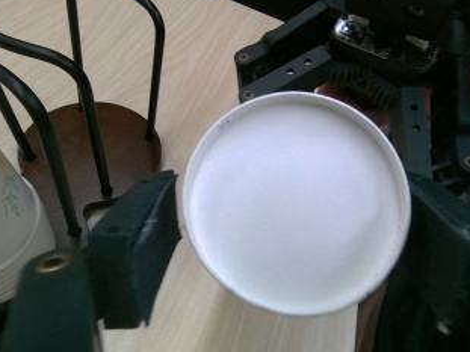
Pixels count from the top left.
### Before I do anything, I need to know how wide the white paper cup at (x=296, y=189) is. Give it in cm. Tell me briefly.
About 5.3 centimeters.

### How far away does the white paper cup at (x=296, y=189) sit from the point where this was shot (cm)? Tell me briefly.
I'd estimate 8.0 centimeters.

